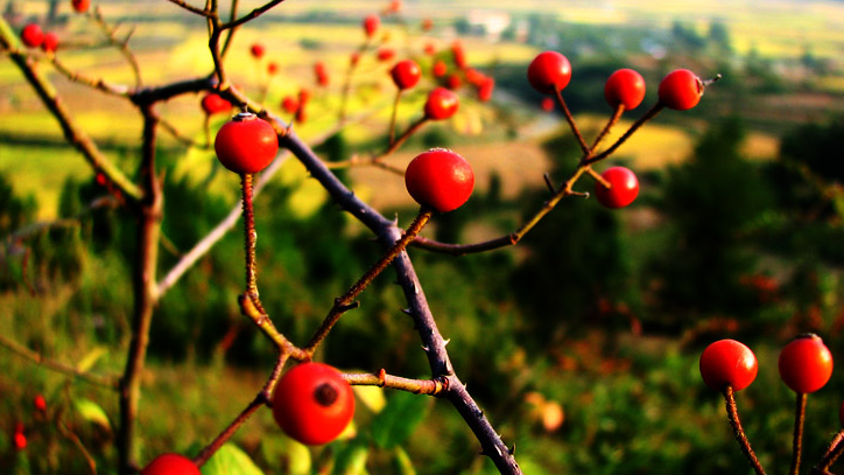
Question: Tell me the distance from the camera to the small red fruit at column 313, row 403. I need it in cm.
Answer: 8.5

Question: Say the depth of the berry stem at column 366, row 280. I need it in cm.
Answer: 9.3

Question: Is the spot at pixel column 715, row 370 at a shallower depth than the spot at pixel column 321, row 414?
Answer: no

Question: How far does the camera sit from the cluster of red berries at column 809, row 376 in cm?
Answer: 10.2

